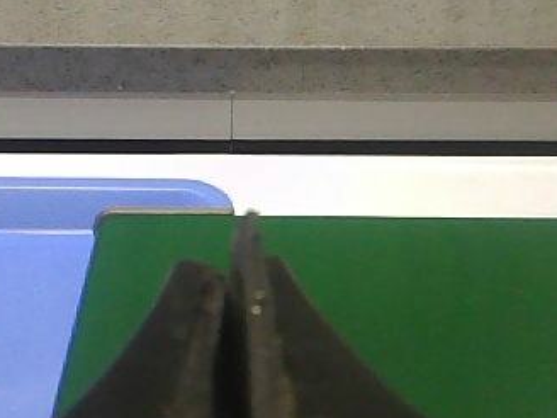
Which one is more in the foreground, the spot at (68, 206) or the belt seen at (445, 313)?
The belt seen at (445, 313).
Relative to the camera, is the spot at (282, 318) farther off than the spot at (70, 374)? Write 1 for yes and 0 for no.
0
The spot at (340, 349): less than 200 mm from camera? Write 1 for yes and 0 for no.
1
